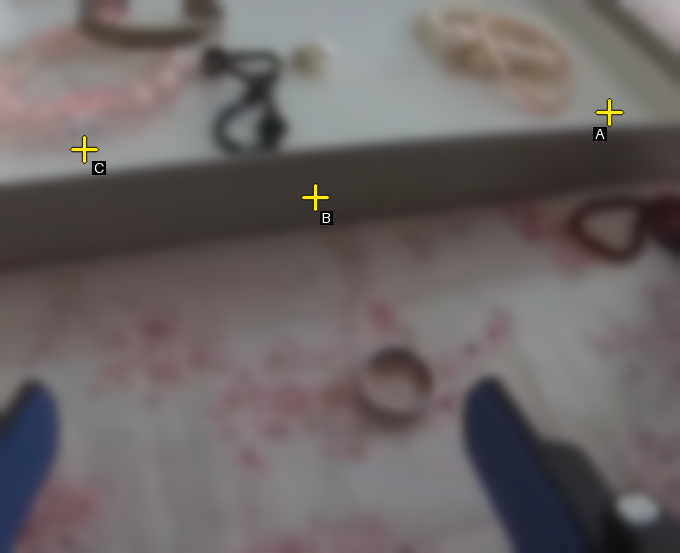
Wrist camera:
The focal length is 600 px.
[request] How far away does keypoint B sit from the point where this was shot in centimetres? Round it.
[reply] ~17 cm
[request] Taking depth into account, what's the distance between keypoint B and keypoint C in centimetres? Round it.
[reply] ~9 cm
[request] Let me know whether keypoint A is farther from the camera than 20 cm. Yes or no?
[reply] yes
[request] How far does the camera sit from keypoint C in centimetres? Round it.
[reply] ~19 cm
